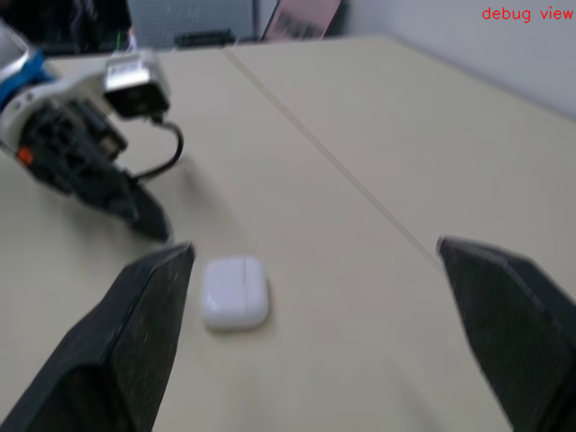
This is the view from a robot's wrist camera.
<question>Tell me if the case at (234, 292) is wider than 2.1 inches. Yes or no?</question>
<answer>No.</answer>
